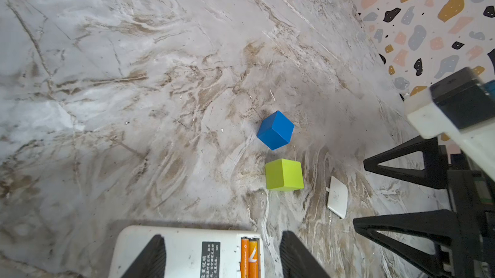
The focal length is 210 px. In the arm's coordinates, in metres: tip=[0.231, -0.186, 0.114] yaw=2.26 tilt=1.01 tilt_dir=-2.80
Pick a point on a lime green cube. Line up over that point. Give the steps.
Lime green cube: pixel (283, 170)
Going straight down, the gripper lands at: (161, 243)
Offset right in the image ~ 0.119 m
Offset up in the image ~ 0.065 m
Image right, in the arm's axes = (cos(yaw), sin(yaw)) = (cos(2.26), sin(2.26)) = (-0.636, 0.772)
Image up, in the arm's axes = (-sin(yaw), cos(yaw)) = (-0.772, -0.636)
Move = offset right * image right + offset up * image up = 0.119 * (-0.636, 0.772) + 0.065 * (-0.772, -0.636) = (-0.126, 0.051) m
Target = tip + move = (0.231, -0.186) + (-0.126, 0.051) = (0.105, -0.135) m
Length of the move = sqrt((-0.126)**2 + 0.051**2) = 0.136 m
Lined up already (within 0.02 m)? 0.136 >= 0.02, so no
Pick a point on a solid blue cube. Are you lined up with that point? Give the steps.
Solid blue cube: pixel (274, 133)
Going straight down, the gripper lands at: (161, 243)
Offset right in the image ~ 0.115 m
Offset up in the image ~ 0.108 m
Image right, in the arm's axes = (cos(yaw), sin(yaw)) = (cos(2.26), sin(2.26)) = (-0.636, 0.772)
Image up, in the arm's axes = (-sin(yaw), cos(yaw)) = (-0.772, -0.636)
Move = offset right * image right + offset up * image up = 0.115 * (-0.636, 0.772) + 0.108 * (-0.772, -0.636) = (-0.157, 0.020) m
Target = tip + move = (0.231, -0.186) + (-0.157, 0.020) = (0.074, -0.166) m
Length of the move = sqrt((-0.157)**2 + 0.020**2) = 0.158 m
Lined up (within 0.02 m)? 0.158 >= 0.02, so no
